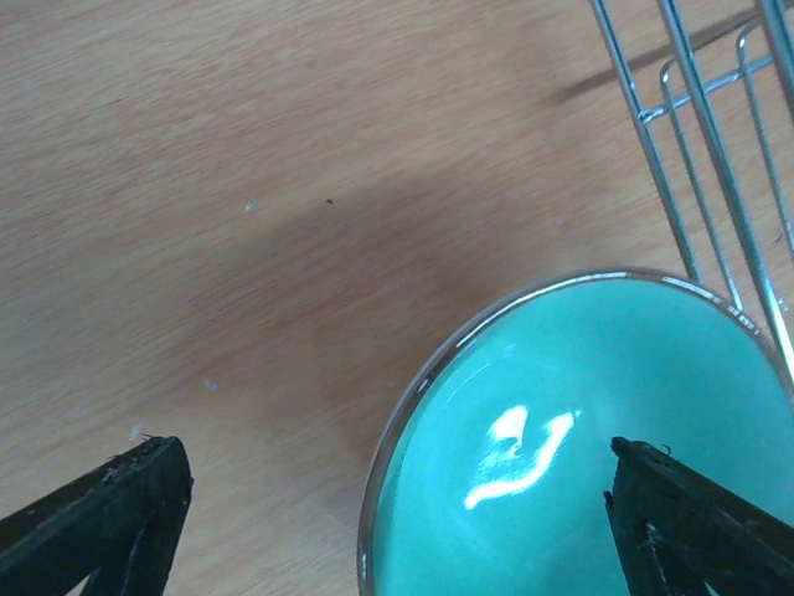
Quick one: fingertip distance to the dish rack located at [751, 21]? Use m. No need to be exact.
0.22
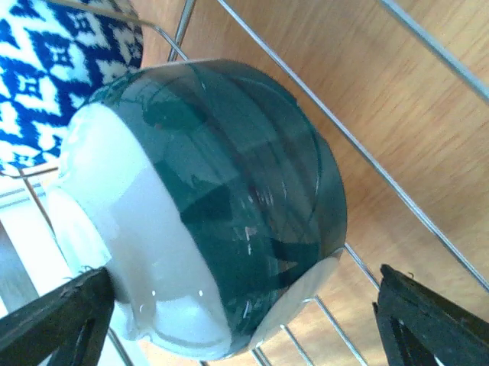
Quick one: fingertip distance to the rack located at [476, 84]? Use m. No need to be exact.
0.09
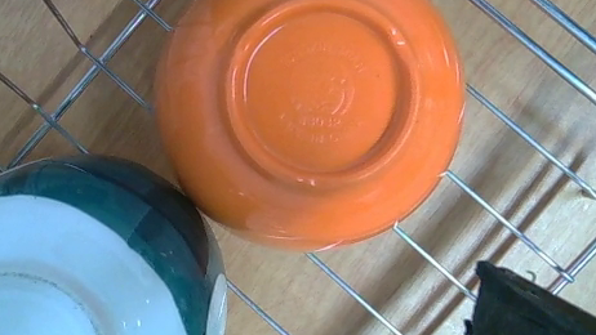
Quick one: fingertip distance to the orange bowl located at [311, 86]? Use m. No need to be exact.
0.07
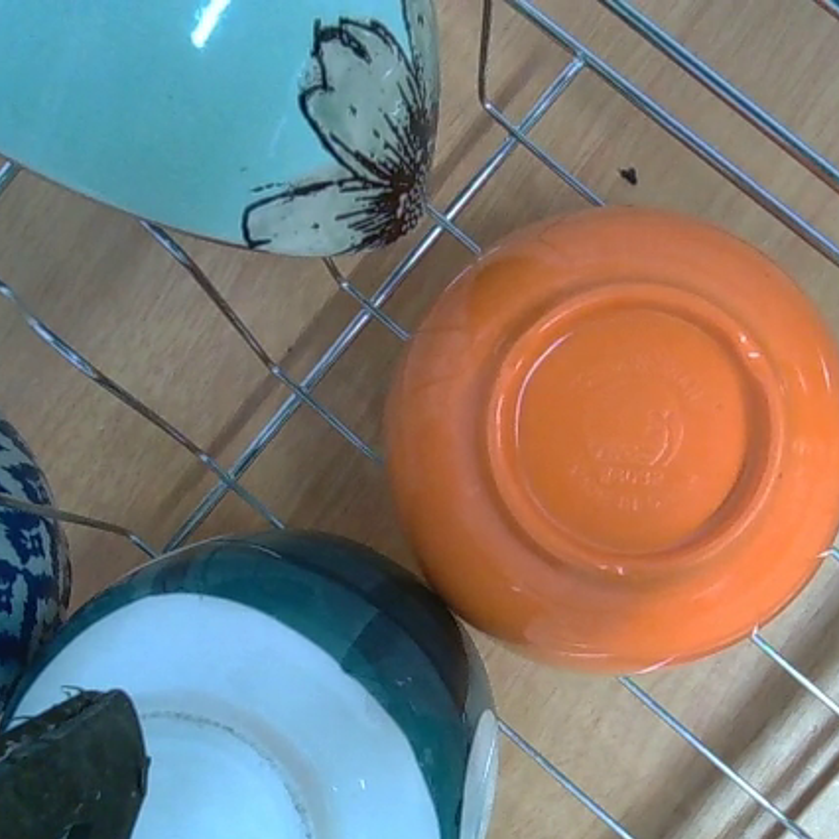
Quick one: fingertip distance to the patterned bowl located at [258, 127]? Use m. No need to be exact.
0.10
